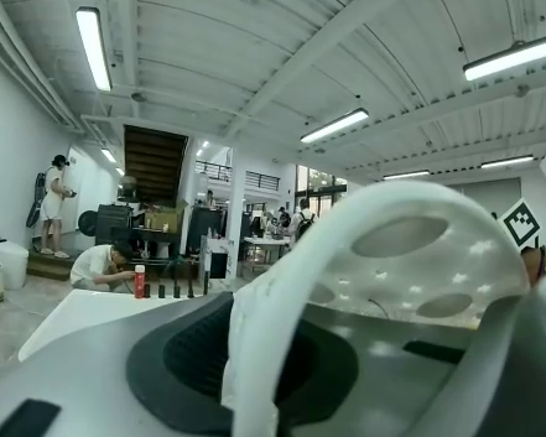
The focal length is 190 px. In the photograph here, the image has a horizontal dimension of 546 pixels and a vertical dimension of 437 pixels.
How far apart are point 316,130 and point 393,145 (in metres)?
1.962

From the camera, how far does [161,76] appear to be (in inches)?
65.85

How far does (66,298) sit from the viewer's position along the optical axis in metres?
0.597

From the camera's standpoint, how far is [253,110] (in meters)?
2.351

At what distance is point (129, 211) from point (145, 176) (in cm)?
150.5

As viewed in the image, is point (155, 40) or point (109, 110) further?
point (109, 110)

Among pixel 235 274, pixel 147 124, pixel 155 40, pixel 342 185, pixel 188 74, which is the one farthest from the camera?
pixel 342 185

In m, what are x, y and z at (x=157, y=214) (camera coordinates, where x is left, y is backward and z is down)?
(1.786, -2.564, -0.037)

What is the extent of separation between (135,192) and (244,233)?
2.510 m

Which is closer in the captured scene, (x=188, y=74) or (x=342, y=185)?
(x=188, y=74)

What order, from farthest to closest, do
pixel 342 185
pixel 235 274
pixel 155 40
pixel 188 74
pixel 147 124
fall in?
pixel 342 185
pixel 235 274
pixel 147 124
pixel 188 74
pixel 155 40

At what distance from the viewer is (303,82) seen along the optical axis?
6.490ft

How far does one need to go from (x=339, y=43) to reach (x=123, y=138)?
3.758 meters

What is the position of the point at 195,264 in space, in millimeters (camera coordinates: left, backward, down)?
(1307, -2984, 812)

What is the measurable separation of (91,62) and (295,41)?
78.44 inches

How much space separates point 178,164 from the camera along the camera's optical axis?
142.52 inches

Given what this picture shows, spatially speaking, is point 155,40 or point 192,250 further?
point 192,250

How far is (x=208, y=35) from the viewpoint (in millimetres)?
1230

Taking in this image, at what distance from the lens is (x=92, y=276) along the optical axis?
4.038 feet

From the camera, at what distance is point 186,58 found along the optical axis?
1.483 m

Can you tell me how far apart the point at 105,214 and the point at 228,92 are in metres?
2.657

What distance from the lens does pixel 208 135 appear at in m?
3.007

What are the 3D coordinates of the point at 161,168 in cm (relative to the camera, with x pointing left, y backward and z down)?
(244.6, -357.1, -110.1)
